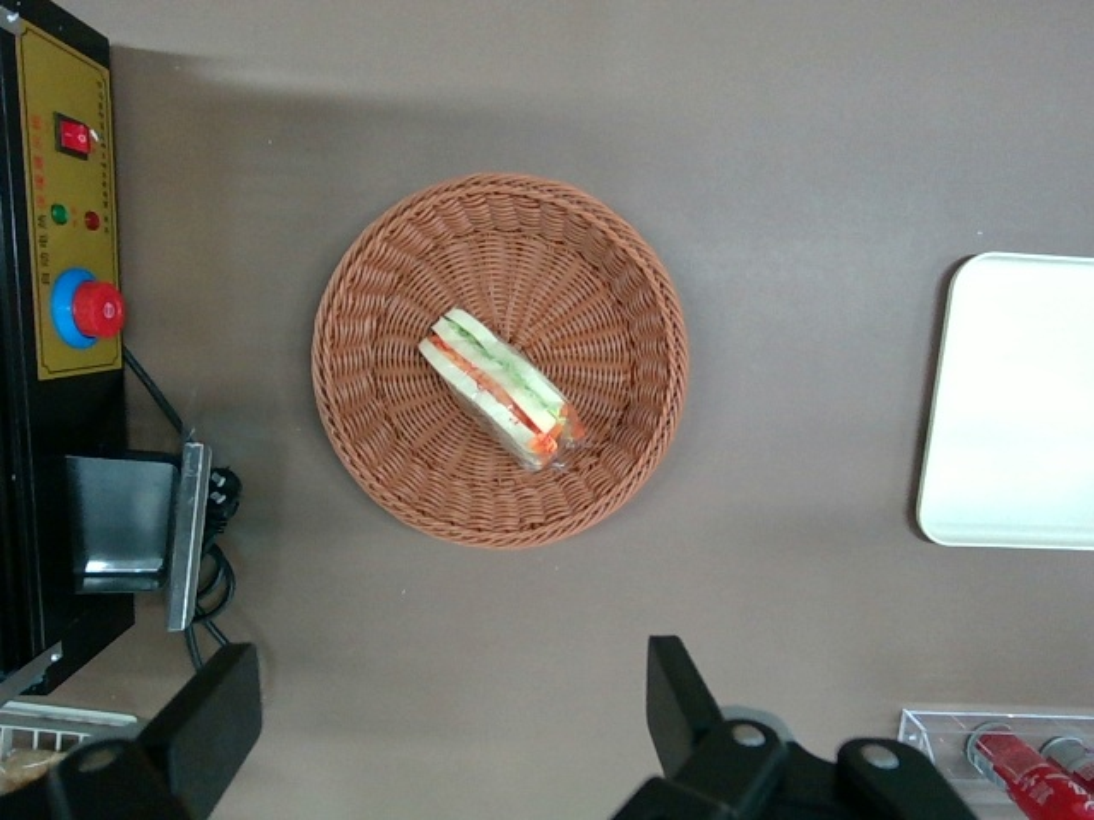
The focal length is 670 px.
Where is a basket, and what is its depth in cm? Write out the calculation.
Position in the image: (522, 251)
Opposite edges: (313, 361), (686, 361)
Size in the image = 686 - 313 = 373 px
Physical size ≈ 29.2 cm
Depth = focal length × physical size / size in the image = 670 × 29.2 / 373 = 52.5 cm
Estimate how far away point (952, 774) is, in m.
0.66
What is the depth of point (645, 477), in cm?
53.9
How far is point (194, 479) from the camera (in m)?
0.51
